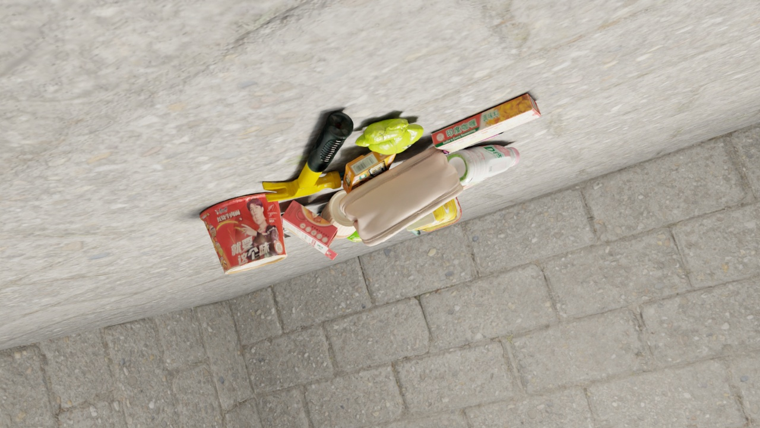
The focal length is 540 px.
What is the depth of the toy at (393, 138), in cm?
72.5
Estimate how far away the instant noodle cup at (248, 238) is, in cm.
92.5
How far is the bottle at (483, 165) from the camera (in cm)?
107.0
